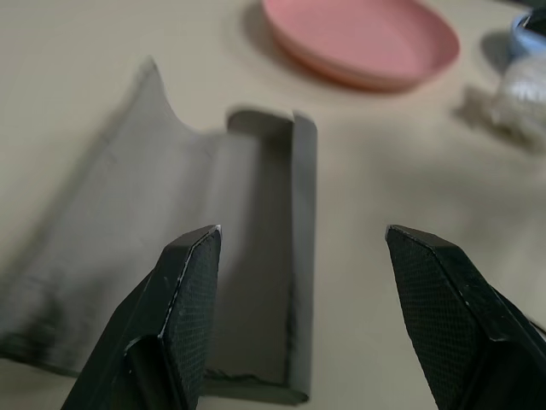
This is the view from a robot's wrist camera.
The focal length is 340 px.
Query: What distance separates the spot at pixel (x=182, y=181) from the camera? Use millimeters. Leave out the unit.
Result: 195
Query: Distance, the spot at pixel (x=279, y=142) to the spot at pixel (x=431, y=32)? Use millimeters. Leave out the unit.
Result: 247
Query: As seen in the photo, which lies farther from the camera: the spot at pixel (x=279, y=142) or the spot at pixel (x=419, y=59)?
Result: spot at pixel (x=419, y=59)
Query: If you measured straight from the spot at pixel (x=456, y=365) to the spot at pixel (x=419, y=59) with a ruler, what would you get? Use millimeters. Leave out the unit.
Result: 337
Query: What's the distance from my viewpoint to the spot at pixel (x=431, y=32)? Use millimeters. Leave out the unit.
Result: 349
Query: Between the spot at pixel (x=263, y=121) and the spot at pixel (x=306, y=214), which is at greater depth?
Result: spot at pixel (x=263, y=121)
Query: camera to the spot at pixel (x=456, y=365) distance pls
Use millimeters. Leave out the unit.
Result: 65
